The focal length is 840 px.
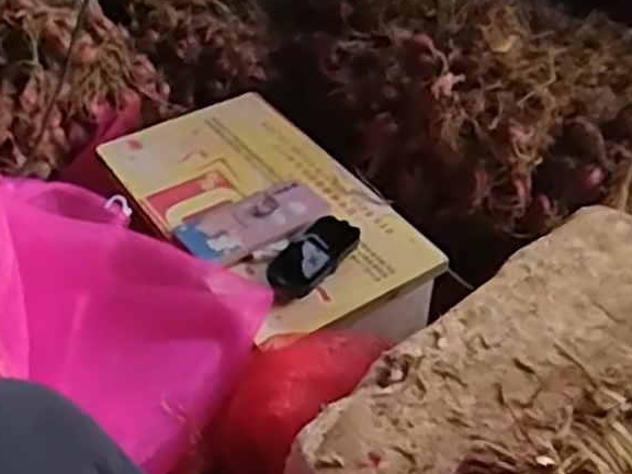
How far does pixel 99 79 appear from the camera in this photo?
1136 millimetres

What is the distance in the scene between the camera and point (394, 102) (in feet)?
3.475

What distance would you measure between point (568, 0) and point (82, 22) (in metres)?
0.858

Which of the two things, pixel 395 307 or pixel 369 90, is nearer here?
pixel 395 307

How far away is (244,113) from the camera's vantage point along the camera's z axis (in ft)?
3.567

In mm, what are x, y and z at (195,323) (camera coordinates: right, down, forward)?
(-119, 85, 825)

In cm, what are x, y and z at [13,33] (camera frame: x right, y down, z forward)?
(-40.0, -26.9, 109.4)

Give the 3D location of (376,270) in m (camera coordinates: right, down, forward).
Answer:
(0.064, 0.035, 0.881)

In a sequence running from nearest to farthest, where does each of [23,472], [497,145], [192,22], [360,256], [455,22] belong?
[23,472] < [360,256] < [497,145] < [455,22] < [192,22]

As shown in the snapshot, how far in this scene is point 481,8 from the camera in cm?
115.8

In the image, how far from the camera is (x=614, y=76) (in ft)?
3.837

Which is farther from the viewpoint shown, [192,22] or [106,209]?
[192,22]

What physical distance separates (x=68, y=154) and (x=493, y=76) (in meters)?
0.560

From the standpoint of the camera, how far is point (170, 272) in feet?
2.704

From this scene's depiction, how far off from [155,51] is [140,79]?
75mm

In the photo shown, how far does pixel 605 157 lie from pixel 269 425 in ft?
1.915

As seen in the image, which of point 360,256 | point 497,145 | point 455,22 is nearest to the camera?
point 360,256

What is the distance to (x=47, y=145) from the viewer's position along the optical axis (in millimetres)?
1079

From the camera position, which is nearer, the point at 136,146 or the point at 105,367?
the point at 105,367

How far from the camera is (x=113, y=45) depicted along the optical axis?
115.0 cm

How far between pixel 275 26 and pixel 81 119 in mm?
431

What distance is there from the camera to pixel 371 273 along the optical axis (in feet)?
2.878

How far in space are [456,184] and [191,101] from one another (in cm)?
41.8
